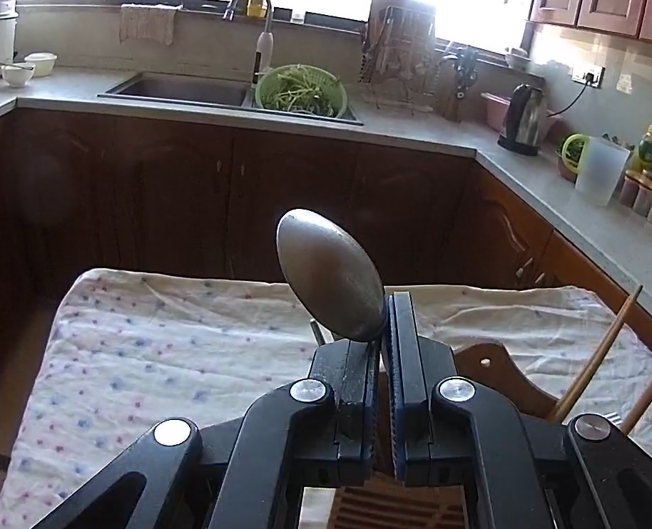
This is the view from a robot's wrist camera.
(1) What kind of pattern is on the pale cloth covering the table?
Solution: It has a scattering of small pinkish and bluish marks on a whitish background.
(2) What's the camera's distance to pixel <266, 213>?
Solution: 1.29 m
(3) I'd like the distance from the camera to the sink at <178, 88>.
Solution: 1.39 m
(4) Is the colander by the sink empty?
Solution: No, it holds greens.
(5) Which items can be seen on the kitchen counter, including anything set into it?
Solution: There is a sink, a green colander of greens, an electric kettle, a translucent pitcher, small bowls and some jars.
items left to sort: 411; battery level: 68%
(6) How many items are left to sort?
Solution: 411 items
